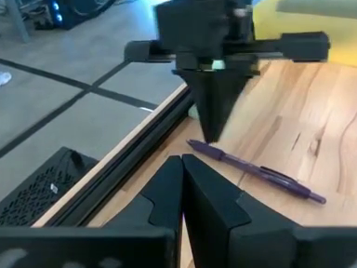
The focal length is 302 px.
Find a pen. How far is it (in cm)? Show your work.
Pixel: (256, 170)
Endpoints: (189, 140), (326, 201)
Span in pixels = √((326 − 189)² + (201 − 140)²) = 150 px
Real span ≈ 13.7 cm
Distance = focal length × real span ÷ span in pixels = 302 × 13.7 ÷ 150 = 27.6 cm
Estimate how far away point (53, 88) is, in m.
2.204
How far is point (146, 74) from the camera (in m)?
2.172
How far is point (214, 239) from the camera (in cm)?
6.8
